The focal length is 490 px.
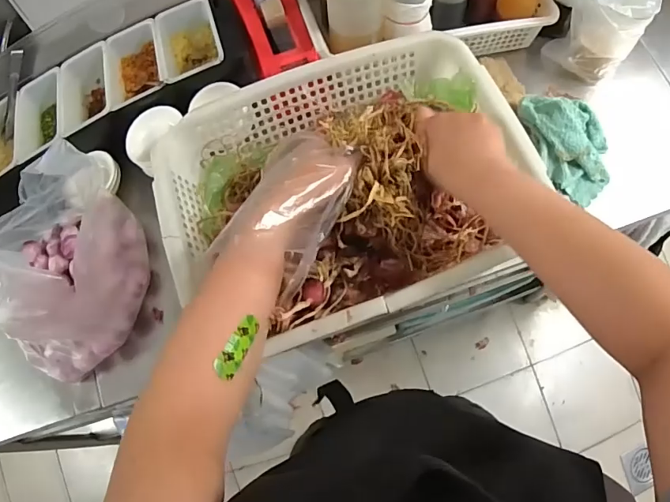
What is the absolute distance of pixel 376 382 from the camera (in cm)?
125.6

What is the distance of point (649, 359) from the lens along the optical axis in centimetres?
26.8

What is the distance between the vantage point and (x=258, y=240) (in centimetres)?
36.4

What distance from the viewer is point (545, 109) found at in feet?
1.665

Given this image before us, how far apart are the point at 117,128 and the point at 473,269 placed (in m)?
0.442

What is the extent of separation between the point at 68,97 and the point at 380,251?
0.456 m

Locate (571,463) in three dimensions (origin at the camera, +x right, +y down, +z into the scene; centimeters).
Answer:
(13.9, 12.5, 24.3)

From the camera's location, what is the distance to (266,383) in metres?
0.745

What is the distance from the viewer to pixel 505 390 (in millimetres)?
1208

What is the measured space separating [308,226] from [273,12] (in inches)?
11.90

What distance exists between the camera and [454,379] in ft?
4.039

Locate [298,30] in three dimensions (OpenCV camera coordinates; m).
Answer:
(-0.048, -0.259, 0.526)

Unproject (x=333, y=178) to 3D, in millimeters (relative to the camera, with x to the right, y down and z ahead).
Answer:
(-2, -60, 401)

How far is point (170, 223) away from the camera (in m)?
0.430

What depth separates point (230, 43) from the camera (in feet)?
1.740
